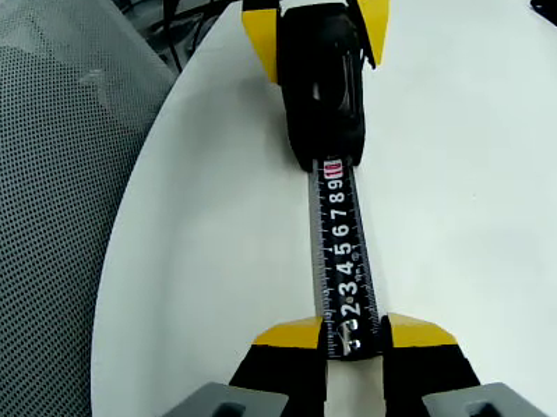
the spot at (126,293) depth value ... 16.4 cm
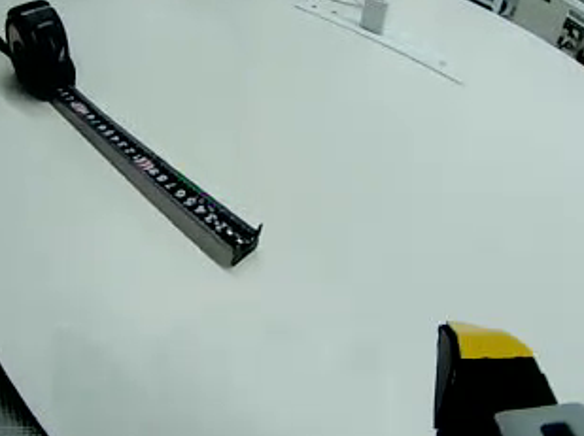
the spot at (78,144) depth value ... 28.8 cm
